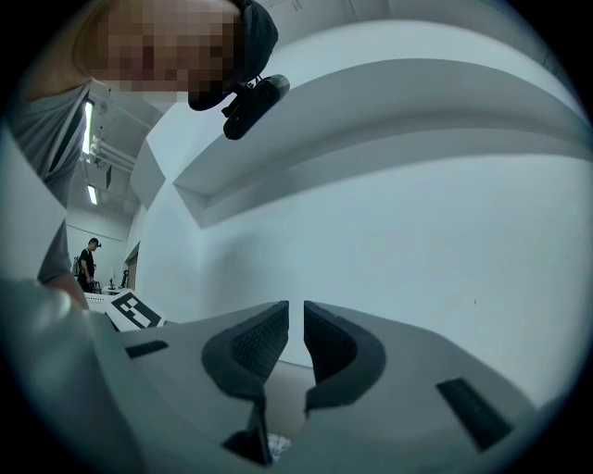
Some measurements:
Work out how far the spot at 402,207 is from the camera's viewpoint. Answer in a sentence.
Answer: The estimated depth of the spot at 402,207 from the camera is 8.7 inches.
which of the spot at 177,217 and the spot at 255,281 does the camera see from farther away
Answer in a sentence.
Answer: Comparing how far the spot at 177,217 and the spot at 255,281 are from the camera, the farther is the spot at 177,217.
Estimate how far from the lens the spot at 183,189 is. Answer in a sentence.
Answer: The photo places the spot at 183,189 at a depth of 17.8 inches.
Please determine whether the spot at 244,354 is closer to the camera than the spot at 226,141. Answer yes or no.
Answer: Yes
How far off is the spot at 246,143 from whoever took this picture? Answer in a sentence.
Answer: The distance from the camera to the spot at 246,143 is 12.8 inches.
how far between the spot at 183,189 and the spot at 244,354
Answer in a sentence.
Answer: As the crow flies, the spot at 183,189 to the spot at 244,354 is 24.6 inches.
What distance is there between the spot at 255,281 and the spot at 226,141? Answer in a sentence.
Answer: A string stretched from the spot at 255,281 to the spot at 226,141 would measure 14.8 inches.
